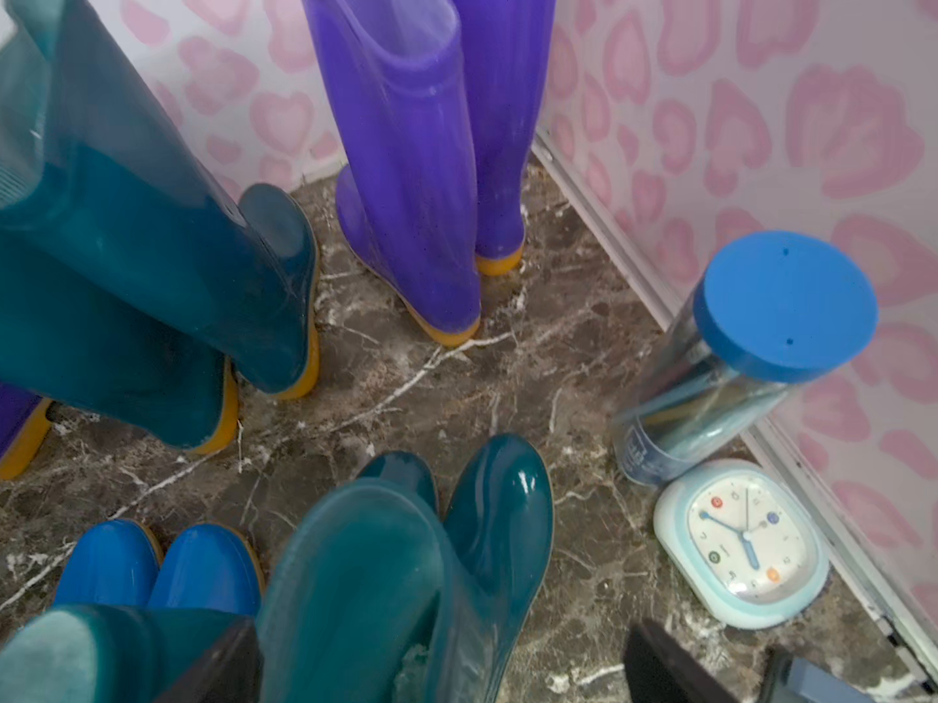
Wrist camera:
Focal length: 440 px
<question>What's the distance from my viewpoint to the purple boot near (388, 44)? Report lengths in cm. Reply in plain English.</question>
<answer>Its depth is about 19.0 cm.</answer>
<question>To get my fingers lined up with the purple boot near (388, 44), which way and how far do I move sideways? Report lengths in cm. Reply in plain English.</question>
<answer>From here, 2.3 cm left.</answer>
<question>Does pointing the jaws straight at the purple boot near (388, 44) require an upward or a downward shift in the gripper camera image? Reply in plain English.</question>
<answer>Up from the camera's view.</answer>
